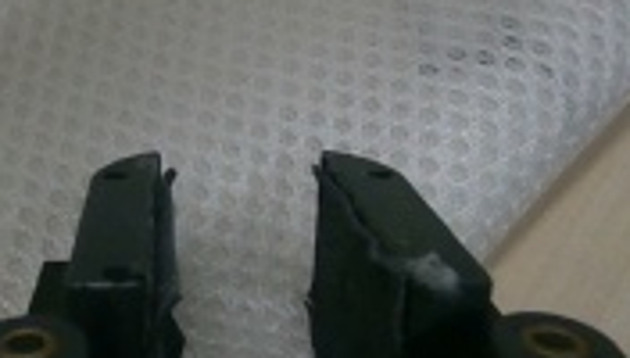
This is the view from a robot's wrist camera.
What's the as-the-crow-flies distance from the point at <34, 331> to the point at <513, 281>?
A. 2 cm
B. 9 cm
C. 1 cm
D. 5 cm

B.

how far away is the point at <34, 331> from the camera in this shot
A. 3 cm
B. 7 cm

B.

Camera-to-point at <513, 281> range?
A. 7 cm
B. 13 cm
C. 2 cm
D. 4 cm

B.

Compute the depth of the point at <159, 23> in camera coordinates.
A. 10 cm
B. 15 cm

B.

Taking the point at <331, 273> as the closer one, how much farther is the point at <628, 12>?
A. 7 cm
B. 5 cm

A.

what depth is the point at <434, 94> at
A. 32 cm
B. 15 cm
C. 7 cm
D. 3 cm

B.

